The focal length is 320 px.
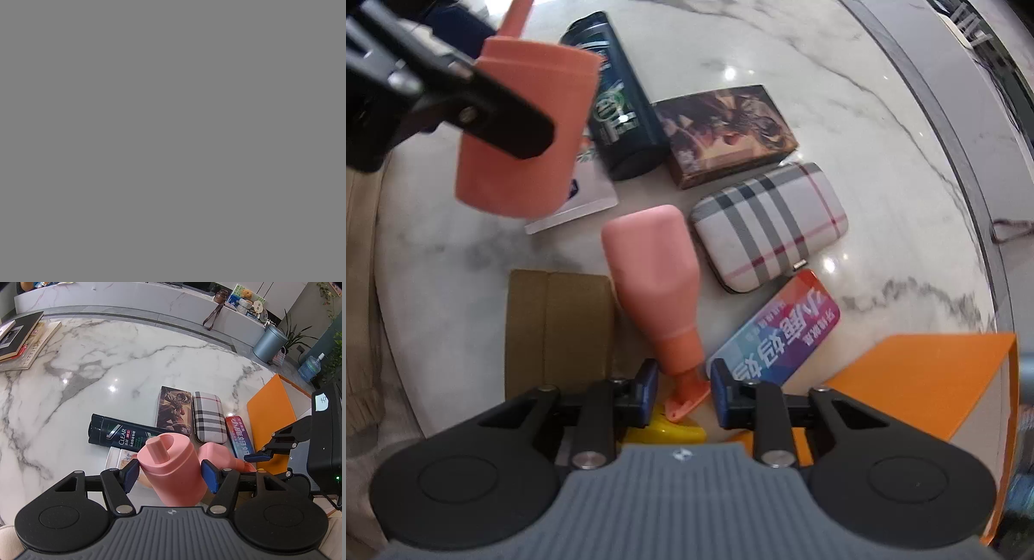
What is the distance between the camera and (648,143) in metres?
0.157

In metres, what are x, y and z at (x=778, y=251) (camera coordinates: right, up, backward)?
(0.054, 0.023, -0.179)

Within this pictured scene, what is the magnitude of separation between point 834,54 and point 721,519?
378 millimetres

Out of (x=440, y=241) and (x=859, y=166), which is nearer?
(x=440, y=241)

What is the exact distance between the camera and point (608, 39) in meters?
0.157

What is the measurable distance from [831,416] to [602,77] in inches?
7.83

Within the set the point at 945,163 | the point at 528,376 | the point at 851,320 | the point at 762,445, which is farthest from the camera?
the point at 945,163

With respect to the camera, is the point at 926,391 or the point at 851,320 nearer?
the point at 926,391

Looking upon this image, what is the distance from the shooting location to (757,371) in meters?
0.177

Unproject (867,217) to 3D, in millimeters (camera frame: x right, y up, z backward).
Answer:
(145, 59, -223)

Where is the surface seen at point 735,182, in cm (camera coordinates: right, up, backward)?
(3.2, 7.1, -19.9)

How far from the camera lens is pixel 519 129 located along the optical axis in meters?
0.082

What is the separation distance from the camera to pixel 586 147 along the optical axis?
167mm

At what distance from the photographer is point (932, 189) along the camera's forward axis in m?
0.252

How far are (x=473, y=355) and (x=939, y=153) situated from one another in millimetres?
482

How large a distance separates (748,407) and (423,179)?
23.8 centimetres

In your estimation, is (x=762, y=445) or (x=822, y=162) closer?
(x=762, y=445)

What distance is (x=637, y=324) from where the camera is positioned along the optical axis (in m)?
0.150

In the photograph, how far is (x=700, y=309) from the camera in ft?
0.618

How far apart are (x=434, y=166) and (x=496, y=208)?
127mm

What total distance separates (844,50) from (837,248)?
0.815 ft

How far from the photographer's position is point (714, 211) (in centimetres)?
17.5

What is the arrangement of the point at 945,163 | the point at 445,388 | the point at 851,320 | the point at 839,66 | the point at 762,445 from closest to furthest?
the point at 762,445 < the point at 445,388 < the point at 851,320 < the point at 839,66 < the point at 945,163
